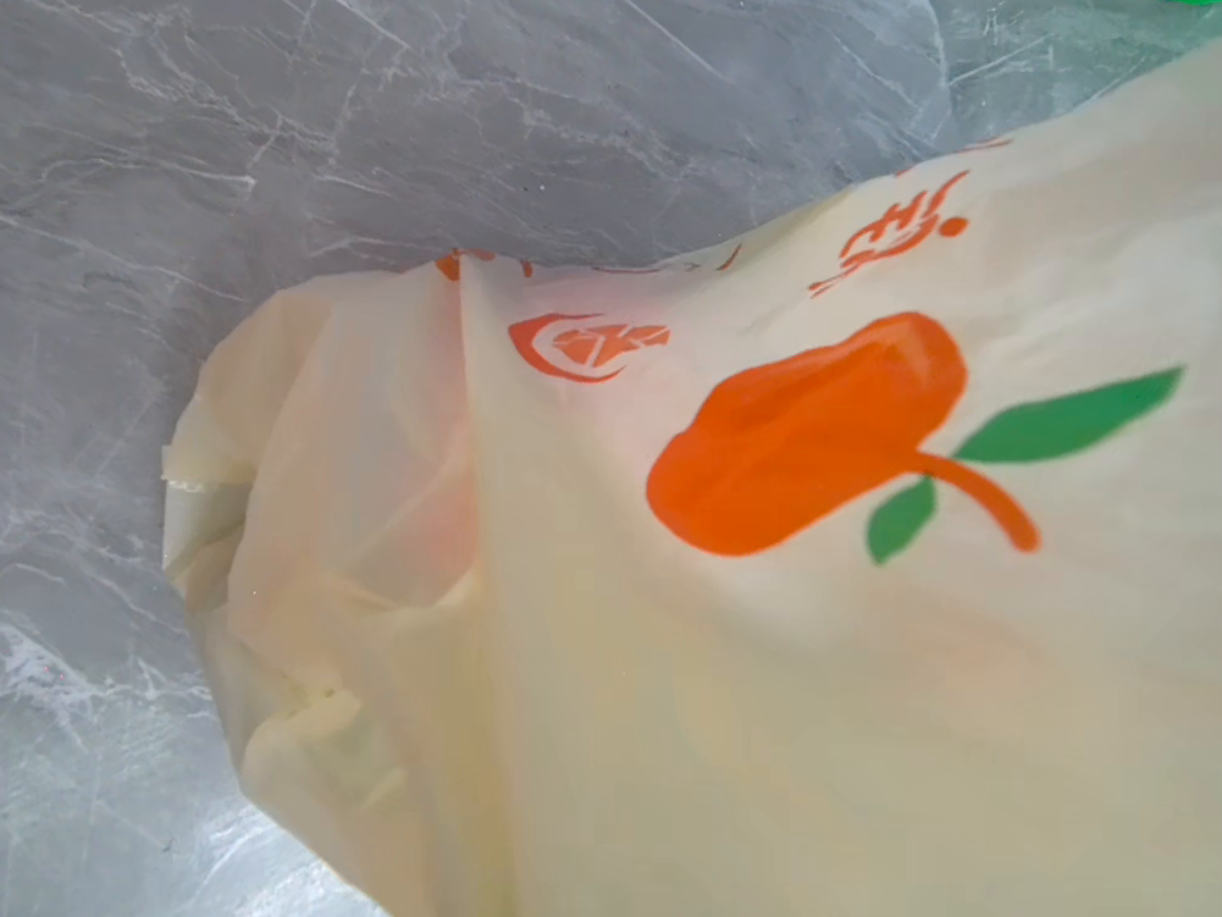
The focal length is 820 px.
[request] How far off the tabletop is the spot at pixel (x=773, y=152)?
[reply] It's 0.0 centimeters up.
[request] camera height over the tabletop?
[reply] The camera is at 28.5 centimeters.
